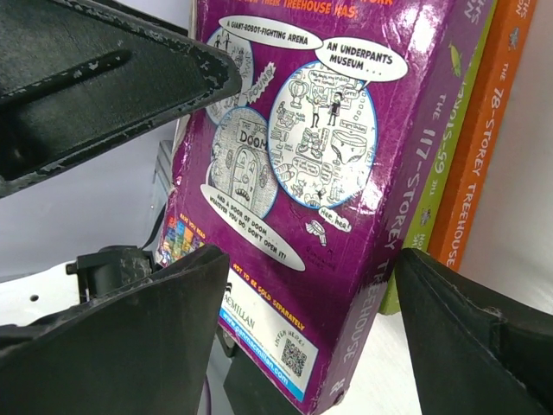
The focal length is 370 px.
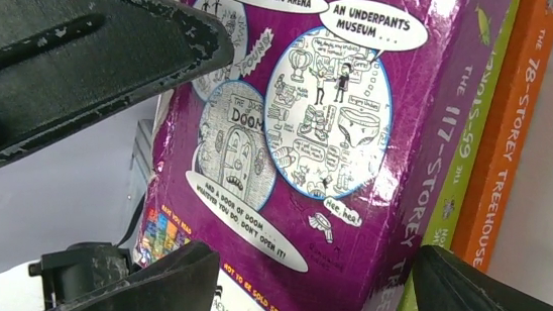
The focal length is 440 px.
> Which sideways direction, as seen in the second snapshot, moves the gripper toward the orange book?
right
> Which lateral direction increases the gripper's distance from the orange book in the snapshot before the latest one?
left
